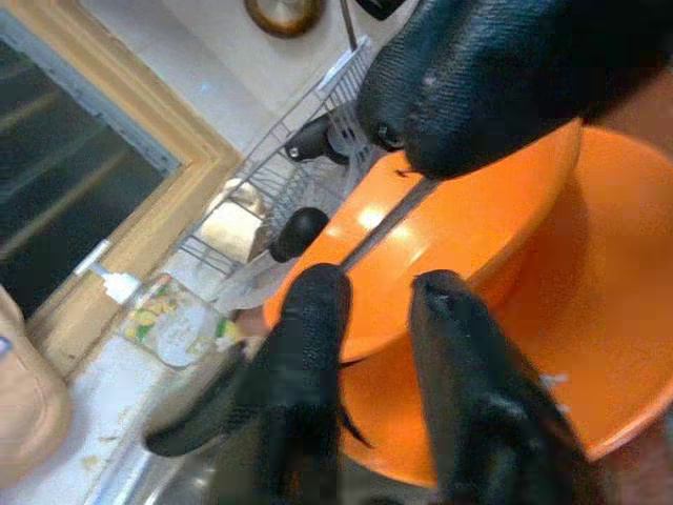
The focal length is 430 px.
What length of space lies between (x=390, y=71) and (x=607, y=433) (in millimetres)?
120

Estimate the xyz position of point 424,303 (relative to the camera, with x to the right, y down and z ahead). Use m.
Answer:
(0.017, 0.010, 0.089)

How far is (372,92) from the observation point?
0.090 metres

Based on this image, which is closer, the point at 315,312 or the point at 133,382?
the point at 315,312

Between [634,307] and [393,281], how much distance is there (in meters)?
0.154

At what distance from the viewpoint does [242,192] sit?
0.527 meters

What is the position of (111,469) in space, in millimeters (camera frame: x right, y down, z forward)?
(-234, 216, 424)

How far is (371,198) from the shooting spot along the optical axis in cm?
32.5

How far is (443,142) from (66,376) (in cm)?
51.0

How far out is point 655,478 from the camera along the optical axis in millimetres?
131

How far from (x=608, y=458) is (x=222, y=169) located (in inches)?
26.68

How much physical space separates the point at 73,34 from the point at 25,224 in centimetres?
29.6

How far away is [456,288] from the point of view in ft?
0.289

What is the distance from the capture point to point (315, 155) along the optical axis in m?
0.636

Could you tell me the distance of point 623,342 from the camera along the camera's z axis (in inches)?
5.92

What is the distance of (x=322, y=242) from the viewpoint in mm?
319

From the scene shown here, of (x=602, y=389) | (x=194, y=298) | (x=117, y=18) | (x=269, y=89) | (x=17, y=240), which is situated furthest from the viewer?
(x=269, y=89)

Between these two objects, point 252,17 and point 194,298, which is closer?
point 194,298

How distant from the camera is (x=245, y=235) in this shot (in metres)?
0.526

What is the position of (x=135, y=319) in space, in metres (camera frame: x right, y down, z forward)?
(-0.198, 0.060, 0.399)

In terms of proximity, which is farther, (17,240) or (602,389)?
(17,240)

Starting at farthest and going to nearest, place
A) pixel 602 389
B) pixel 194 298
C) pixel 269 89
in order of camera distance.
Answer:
pixel 269 89 > pixel 194 298 > pixel 602 389

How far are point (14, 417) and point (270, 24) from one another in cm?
63.7
